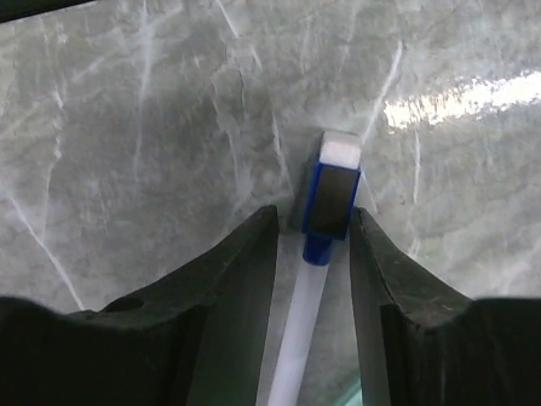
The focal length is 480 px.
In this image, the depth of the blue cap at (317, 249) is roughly 0.151 m.
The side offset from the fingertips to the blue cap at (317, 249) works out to 0.002 m right.
